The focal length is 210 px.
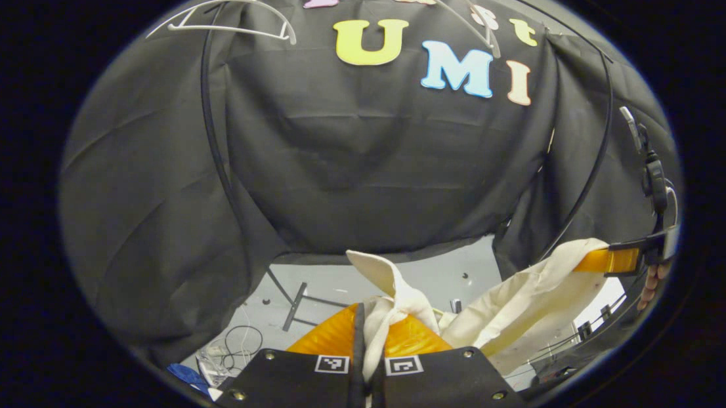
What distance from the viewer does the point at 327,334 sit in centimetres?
8.8

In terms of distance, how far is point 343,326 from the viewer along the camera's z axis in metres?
0.10

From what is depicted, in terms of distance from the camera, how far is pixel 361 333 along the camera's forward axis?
0.292 feet

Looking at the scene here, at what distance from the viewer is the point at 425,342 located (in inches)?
3.08

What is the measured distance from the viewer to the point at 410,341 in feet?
0.26

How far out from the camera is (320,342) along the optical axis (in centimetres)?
8.0
